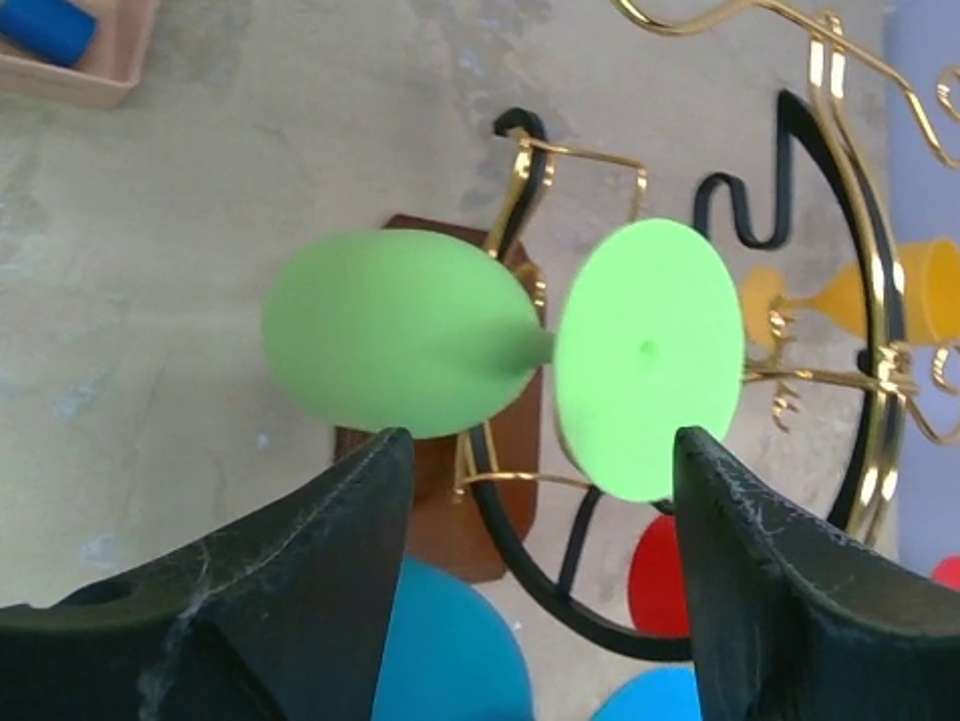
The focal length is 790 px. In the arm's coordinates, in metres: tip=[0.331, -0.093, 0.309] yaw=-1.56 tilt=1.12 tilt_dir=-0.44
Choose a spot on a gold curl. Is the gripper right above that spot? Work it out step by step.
Gold curl: pixel (802, 19)
Spot straight below the gripper: (144, 418)
Gap right in the image ≈ 0.140 m
Gap up in the image ≈ 0.143 m
Image right, in the arm's axes = (cos(yaw), sin(yaw)) = (cos(-1.56), sin(-1.56)) = (0.011, -1.000)
Image up, in the arm's axes = (-sin(yaw), cos(yaw)) = (1.000, 0.011)
Move = gap right × image right + gap up × image up = 0.140 × (0.011, -1.000) + 0.143 × (1.000, 0.011) = (0.145, -0.138) m
Target = tip + move = (0.331, -0.093) + (0.145, -0.138) = (0.476, -0.231) m
Length of the move = √(0.145² + (-0.138)²) = 0.200 m
Lined up (within 0.02 m)? 0.200 ≥ 0.02, so no
